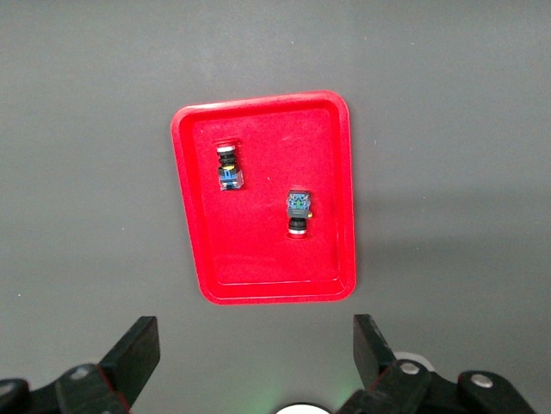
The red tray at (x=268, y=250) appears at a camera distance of 56.9 cm.
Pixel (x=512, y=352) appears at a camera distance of 57.7 cm.
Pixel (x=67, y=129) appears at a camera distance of 54.4 cm.
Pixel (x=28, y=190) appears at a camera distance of 58.1 cm.
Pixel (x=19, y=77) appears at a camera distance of 52.7 cm.
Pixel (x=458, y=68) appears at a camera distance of 46.3 cm.
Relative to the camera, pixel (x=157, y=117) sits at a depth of 52.4 cm.
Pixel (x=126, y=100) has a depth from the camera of 52.1 cm.
